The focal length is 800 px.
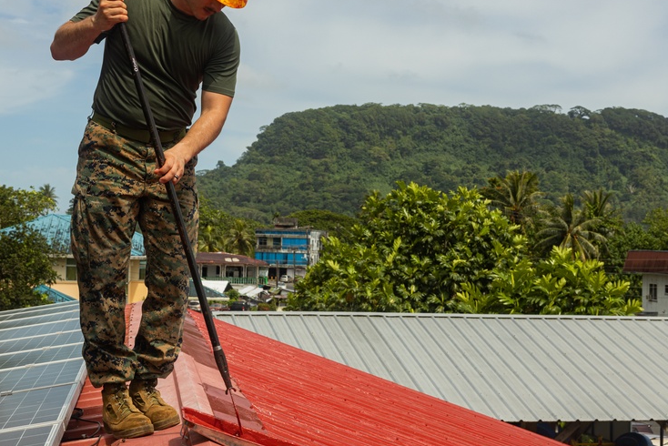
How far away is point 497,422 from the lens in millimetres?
6588

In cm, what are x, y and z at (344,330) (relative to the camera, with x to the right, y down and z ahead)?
(16, 170, 1263)

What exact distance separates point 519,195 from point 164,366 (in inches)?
2013

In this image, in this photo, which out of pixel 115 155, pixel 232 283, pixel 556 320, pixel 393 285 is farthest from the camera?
pixel 232 283

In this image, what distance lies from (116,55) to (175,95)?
11.3 inches

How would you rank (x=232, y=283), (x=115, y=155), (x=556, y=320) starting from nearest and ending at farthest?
(x=115, y=155) < (x=556, y=320) < (x=232, y=283)

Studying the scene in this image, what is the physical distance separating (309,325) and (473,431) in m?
7.32

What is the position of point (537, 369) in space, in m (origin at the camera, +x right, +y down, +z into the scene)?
(2.99, 2.14, 11.87)

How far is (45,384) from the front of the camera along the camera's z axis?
393 centimetres

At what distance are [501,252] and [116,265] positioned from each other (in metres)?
19.8

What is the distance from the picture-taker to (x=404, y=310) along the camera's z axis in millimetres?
22367

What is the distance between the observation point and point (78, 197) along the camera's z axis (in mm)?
3132

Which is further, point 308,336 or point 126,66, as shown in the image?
point 308,336

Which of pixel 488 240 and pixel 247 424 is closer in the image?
pixel 247 424

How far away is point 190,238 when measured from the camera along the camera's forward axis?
330cm

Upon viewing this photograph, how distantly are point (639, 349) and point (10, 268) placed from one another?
69.1 feet

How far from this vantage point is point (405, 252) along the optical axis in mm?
23017

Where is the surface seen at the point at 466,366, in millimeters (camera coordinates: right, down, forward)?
(1922, 2082, 11706)

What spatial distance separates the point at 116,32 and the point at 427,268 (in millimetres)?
20004

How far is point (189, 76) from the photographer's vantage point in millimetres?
3342

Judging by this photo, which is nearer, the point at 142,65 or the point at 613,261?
the point at 142,65

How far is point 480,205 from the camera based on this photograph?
77.7ft

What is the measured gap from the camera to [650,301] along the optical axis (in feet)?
156
